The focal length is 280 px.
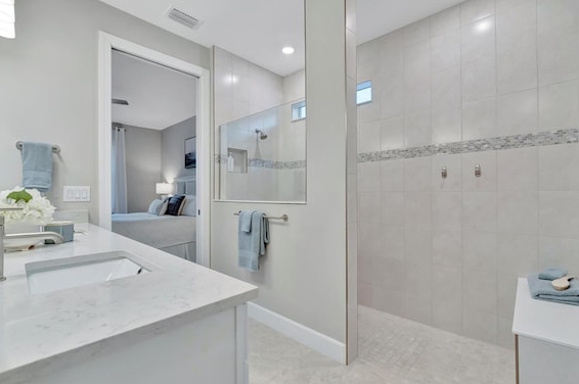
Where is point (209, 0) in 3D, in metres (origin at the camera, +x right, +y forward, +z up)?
(-0.65, 2.28, 1.54)

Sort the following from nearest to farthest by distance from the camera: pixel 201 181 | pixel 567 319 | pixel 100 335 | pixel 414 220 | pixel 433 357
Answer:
pixel 100 335 < pixel 567 319 < pixel 433 357 < pixel 414 220 < pixel 201 181

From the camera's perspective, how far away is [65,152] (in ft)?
6.94

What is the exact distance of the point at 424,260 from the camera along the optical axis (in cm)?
238

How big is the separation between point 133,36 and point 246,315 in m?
2.75

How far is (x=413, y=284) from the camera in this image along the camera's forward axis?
2.43 m

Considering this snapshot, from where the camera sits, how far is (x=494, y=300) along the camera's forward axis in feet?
6.66

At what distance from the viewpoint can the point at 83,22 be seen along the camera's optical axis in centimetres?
221

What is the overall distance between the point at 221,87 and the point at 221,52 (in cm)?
36

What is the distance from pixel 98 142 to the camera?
225 centimetres

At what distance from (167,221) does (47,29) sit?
2.51 meters

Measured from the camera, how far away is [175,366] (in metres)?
0.56

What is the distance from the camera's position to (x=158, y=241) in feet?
12.5

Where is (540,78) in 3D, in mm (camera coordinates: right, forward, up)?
(1673, 1880, 759)

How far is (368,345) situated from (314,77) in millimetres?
1952

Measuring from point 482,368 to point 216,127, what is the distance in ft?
9.49

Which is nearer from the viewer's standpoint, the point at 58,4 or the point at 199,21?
the point at 58,4

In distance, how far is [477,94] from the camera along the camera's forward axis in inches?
83.9

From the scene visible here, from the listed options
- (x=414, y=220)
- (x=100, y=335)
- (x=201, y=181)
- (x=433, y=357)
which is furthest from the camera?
(x=201, y=181)

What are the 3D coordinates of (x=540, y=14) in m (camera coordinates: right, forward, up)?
(1.68, 1.89, 1.18)

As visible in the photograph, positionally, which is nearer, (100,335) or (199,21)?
(100,335)

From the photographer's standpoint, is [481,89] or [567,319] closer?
[567,319]

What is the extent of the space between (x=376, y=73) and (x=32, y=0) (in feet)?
9.00
